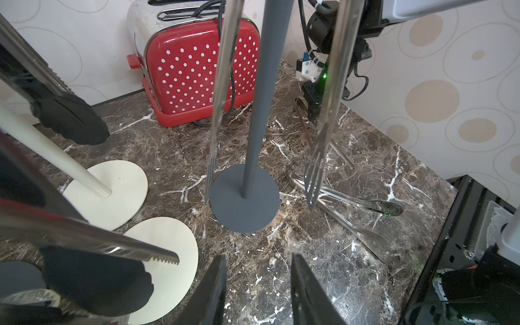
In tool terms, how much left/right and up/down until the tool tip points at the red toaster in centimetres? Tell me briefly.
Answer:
14.0 cm left and 12.3 cm up.
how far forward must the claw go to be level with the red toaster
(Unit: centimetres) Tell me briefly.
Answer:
Looks like 30.4 cm.
